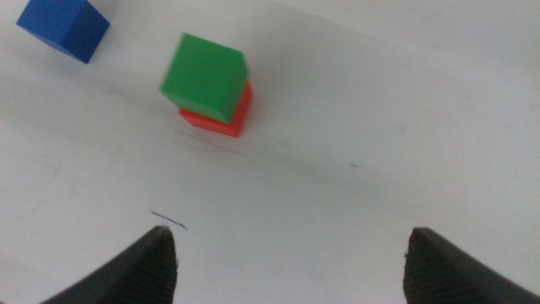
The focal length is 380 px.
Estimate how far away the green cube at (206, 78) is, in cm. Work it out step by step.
Physical span ≈ 6.2 cm
Endpoints: (170, 65), (240, 91)
Span in the image = √((240 - 170)² + (91 - 65)²) = 75 px
Depth = focal length · physical span / span in the image = 380 · 6.2 / 75 = 31.4 cm
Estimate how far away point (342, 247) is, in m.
0.368
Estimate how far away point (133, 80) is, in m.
0.413
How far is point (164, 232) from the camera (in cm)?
11.0
